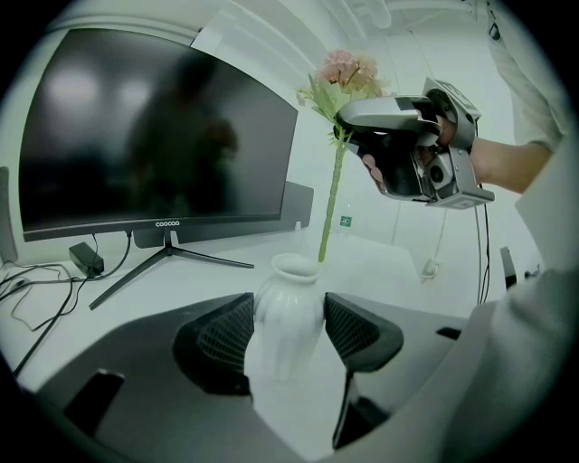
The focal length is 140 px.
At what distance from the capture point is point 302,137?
2.271 feet

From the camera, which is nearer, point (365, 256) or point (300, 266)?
point (300, 266)

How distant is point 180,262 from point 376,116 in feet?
1.348

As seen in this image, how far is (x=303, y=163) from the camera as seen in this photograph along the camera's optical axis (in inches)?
29.30

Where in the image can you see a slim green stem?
(330, 206)

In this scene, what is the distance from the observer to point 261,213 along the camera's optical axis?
377 mm

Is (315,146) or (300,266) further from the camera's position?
(315,146)

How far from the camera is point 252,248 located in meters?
0.429

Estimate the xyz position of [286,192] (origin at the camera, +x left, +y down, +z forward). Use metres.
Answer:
(0.016, -0.175, 0.618)

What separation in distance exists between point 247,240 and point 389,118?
0.487 metres

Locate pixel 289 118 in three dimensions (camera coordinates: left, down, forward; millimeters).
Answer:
(2, -329, 335)

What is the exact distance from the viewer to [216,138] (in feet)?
0.728

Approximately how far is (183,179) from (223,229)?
250 millimetres

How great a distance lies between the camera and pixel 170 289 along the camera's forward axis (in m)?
0.180

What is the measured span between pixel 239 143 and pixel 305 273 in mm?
304

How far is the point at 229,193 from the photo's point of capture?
28.6cm

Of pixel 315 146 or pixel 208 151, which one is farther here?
pixel 315 146

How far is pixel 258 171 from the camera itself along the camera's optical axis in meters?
0.325
